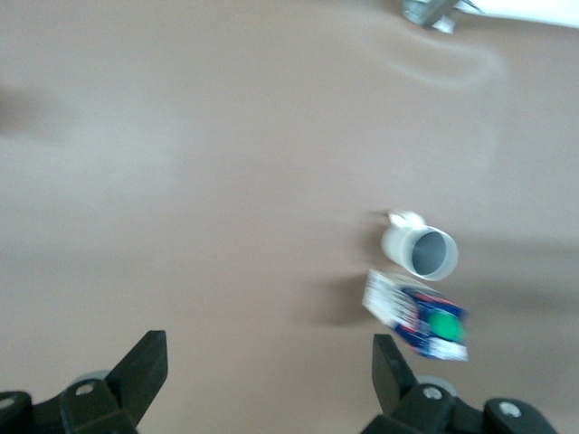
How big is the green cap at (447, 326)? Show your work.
Physical size ≈ 5.2 cm
Opposite edges: (428, 318), (463, 333)
Size in pixels = √((463 - 428)² + (333 - 318)²) = 38 px
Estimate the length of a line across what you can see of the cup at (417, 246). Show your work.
Physical size ≈ 7.9 cm
Opposite edges: (404, 267), (431, 226)
Size in pixels = √((431 - 404)² + (267 - 226)²) = 49 px
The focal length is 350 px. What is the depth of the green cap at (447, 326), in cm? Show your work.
Depth = focal length · physical size / size in pixels = 350 · 5.2 / 38 = 47.9 cm
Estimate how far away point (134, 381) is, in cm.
12.0
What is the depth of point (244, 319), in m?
0.636
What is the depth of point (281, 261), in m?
0.633
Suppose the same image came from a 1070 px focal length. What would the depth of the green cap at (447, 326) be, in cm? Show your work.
Depth = focal length · physical size / size in pixels = 1070 · 5.2 / 38 = 146.4 cm
